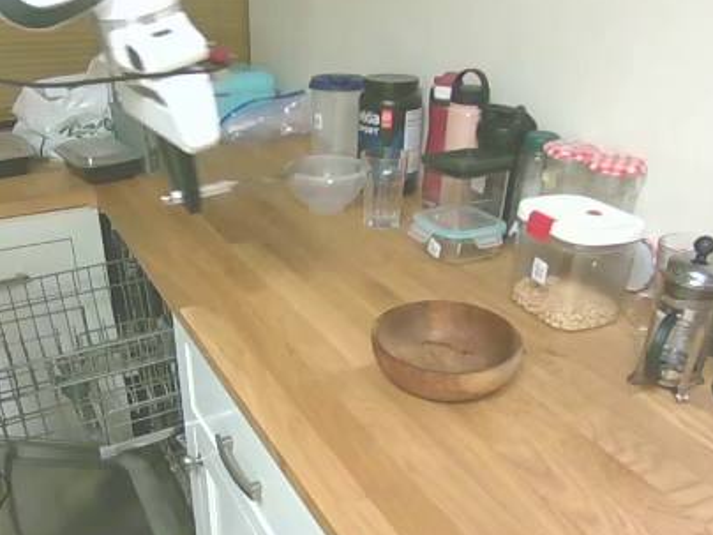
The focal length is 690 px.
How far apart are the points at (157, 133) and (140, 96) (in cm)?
4.4
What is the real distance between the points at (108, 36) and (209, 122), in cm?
13.0
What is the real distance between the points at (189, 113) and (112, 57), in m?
0.108
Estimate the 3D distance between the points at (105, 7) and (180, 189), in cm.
20.9
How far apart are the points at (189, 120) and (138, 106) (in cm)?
13.0
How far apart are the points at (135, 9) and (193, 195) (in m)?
0.216
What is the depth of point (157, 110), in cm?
72.2
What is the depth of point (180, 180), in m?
0.795
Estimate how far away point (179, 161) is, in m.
0.778
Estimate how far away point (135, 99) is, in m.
0.777
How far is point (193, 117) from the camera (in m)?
0.681
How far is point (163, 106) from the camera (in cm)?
70.3
